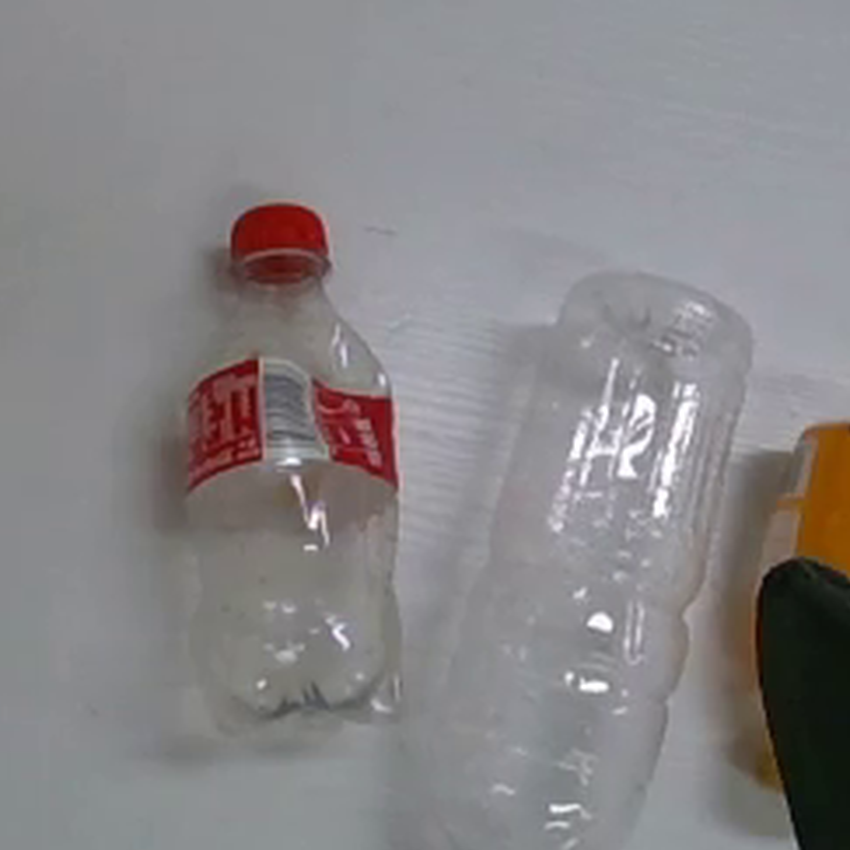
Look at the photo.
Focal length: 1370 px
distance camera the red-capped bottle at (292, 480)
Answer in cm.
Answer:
37.2 cm
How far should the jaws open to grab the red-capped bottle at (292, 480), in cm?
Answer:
6.0 cm
